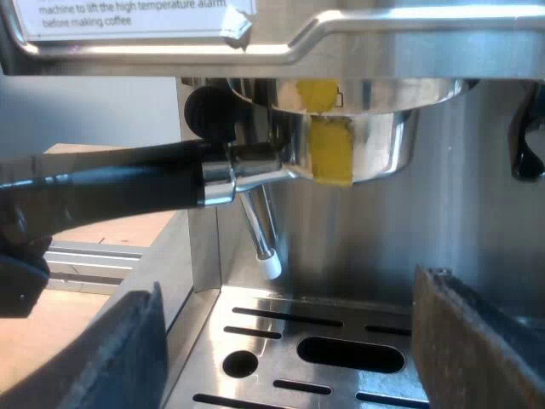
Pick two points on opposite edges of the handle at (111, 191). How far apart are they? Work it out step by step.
Actual size ≈ 2.5 cm
Edge pixels: (104, 152), (117, 217)
Size in pixels = sqrt((117 - 104)^2 + (217 - 152)^2) = 66 px
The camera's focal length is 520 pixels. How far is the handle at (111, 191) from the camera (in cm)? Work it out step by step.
Depth = focal length * actual size / size in pixels = 520 * 2.5 / 66 = 19.7 cm
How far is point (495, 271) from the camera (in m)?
0.29
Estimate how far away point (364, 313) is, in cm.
30.4
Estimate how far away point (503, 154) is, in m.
0.26
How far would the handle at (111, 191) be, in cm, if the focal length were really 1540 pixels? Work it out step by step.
Depth = focal length * actual size / size in pixels = 1540 * 2.5 / 66 = 58.3 cm
